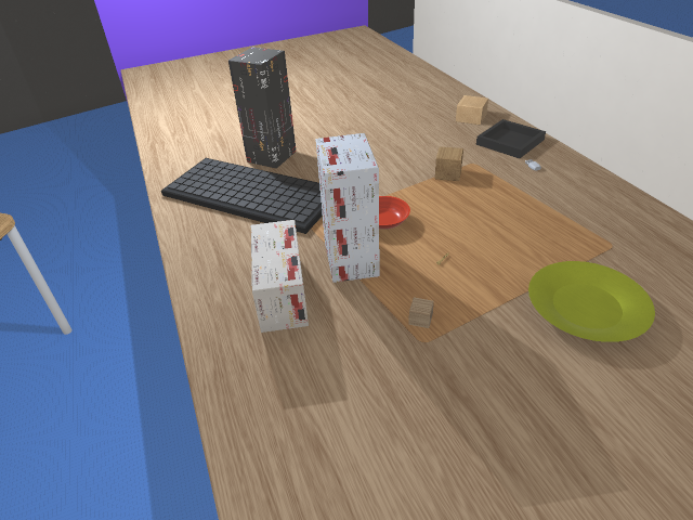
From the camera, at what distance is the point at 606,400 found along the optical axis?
573 mm

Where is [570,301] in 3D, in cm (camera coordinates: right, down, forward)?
(28.8, 5.4, 68.3)

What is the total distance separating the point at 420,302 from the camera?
0.662m

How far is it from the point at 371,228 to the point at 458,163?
29.9cm

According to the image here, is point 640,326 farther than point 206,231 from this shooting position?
No

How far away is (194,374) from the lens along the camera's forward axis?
24.48 inches

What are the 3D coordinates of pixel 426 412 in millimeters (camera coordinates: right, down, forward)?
(86, 165, 569)

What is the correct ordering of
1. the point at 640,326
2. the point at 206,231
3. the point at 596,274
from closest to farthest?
the point at 640,326 < the point at 596,274 < the point at 206,231

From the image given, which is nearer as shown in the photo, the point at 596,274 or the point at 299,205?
the point at 596,274

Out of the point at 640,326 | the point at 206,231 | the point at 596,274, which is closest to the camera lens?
the point at 640,326

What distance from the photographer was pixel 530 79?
1332 millimetres

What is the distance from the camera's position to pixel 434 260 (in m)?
0.765

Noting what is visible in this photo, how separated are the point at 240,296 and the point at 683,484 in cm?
53.9

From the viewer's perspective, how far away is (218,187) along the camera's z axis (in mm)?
919

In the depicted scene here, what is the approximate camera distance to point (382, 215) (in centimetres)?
85.3

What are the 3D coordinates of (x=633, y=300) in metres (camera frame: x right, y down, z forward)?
(0.362, 0.051, 0.669)

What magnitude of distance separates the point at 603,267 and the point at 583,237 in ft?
0.292

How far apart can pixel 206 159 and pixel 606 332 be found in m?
0.744

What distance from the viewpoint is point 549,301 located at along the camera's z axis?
0.680m

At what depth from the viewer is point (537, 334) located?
0.649 metres

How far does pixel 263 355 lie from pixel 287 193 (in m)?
0.345

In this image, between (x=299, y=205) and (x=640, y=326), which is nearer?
(x=640, y=326)

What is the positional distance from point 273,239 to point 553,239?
41.8 centimetres
